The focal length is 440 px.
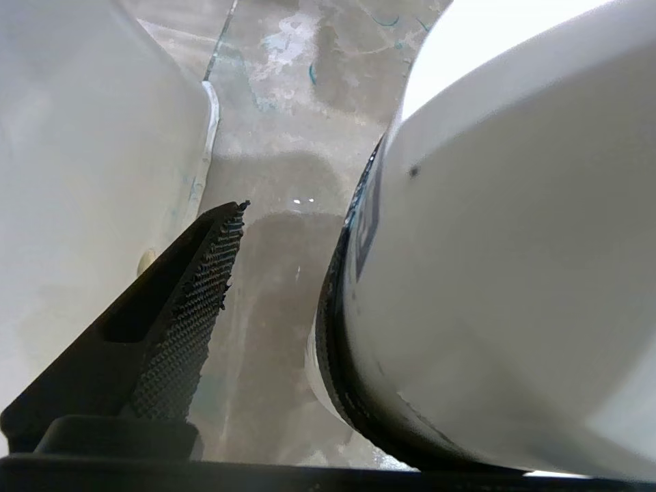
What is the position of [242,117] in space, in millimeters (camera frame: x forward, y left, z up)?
(317, 60, 90)

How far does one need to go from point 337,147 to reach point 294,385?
0.537 ft

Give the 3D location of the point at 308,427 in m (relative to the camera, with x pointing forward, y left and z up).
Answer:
(0.268, 0.012, -0.110)

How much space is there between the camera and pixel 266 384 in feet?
0.903

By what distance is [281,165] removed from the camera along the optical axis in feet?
1.016

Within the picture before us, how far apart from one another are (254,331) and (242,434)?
0.061m

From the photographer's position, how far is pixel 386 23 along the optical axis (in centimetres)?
34.5

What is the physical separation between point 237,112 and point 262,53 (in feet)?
0.172

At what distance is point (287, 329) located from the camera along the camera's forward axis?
28.3 cm

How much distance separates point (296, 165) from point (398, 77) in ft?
0.351

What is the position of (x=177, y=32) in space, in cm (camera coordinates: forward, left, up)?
(33.0, 10.9, 15.5)

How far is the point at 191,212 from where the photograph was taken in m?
0.298

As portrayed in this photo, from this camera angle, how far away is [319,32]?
339mm

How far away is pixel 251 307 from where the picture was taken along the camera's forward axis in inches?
11.25

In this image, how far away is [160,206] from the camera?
271 millimetres

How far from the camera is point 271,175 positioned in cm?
30.8

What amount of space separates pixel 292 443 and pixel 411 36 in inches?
12.17

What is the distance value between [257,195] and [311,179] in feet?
0.126
